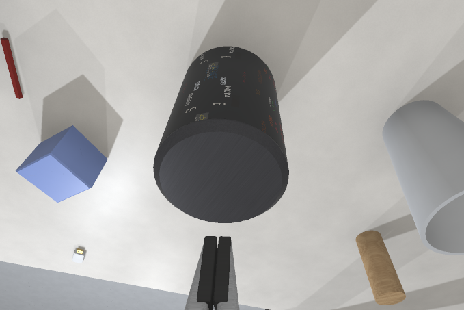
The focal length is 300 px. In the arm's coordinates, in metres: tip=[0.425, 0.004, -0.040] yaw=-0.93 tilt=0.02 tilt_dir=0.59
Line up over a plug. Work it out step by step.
Plug: pixel (78, 256)
Spot straight below the gripper: (224, 180)
Offset right in the picture: about -0.202 m
Offset up in the picture: about -0.234 m
Picture right, in the arm's axes = (cos(yaw), sin(yaw)) = (cos(-0.93), sin(-0.93)) = (0.598, -0.802)
Picture up, in the arm's axes = (-sin(yaw), cos(yaw)) = (0.802, 0.598)
Move = offset right * picture right + offset up * picture up = -0.202 * (0.598, -0.802) + (-0.234) * (0.802, 0.598) = (-0.308, 0.022) m
Target = tip + move = (0.425, 0.004) + (-0.308, 0.022) = (0.117, 0.026) m
Length of the move = sqrt((-0.308)^2 + 0.022^2) = 0.309 m
Lined up to begin with (within 0.02 m)? 0.309 >= 0.02, so no
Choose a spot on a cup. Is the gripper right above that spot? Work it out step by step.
Cup: pixel (442, 174)
Spot straight below the gripper: (224, 180)
Offset right in the picture: about 0.133 m
Offset up in the picture: about -0.009 m (measured parallel to the ground, though from here the point appears above the landing spot)
Picture right, in the arm's axes = (cos(yaw), sin(yaw)) = (cos(-0.93), sin(-0.93)) = (0.598, -0.802)
Picture up, in the arm's axes = (-sin(yaw), cos(yaw)) = (0.802, 0.598)
Move = offset right * picture right + offset up * picture up = 0.133 * (0.598, -0.802) + (-0.009) * (0.802, 0.598) = (0.072, -0.112) m
Target = tip + move = (0.425, 0.004) + (0.072, -0.112) = (0.497, -0.108) m
Length of the move = sqrt(0.072^2 + (-0.112)^2) = 0.133 m
Lined up (within 0.02 m)? 0.133 >= 0.02, so no
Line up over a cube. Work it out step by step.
Cube: pixel (63, 165)
Spot straight below the gripper: (224, 180)
Offset right in the picture: about -0.134 m
Offset up in the picture: about -0.050 m (measured parallel to the ground, though from here the point appears above the landing spot)
Picture right, in the arm's axes = (cos(yaw), sin(yaw)) = (cos(-0.93), sin(-0.93)) = (0.598, -0.802)
Picture up, in the arm's axes = (-sin(yaw), cos(yaw)) = (0.802, 0.598)
Move = offset right * picture right + offset up * picture up = -0.134 * (0.598, -0.802) + (-0.050) * (0.802, 0.598) = (-0.120, 0.078) m
Target = tip + move = (0.425, 0.004) + (-0.120, 0.078) = (0.305, 0.082) m
Length of the move = sqrt((-0.120)^2 + 0.078^2) = 0.143 m
Lined up to begin with (within 0.02 m)? 0.143 >= 0.02, so no
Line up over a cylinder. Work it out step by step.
Cylinder: pixel (379, 269)
Spot straight below the gripper: (224, 180)
Offset right in the picture: about 0.162 m
Offset up in the picture: about -0.177 m
Picture right, in the arm's axes = (cos(yaw), sin(yaw)) = (cos(-0.93), sin(-0.93)) = (0.598, -0.802)
Picture up, in the arm's axes = (-sin(yaw), cos(yaw)) = (0.802, 0.598)
Move = offset right * picture right + offset up * picture up = 0.162 * (0.598, -0.802) + (-0.177) * (0.802, 0.598) = (-0.045, -0.236) m
Target = tip + move = (0.425, 0.004) + (-0.045, -0.236) = (0.380, -0.232) m
Length of the move = sqrt((-0.045)^2 + (-0.236)^2) = 0.240 m
Lined up to begin with (within 0.02 m)? 0.240 >= 0.02, so no
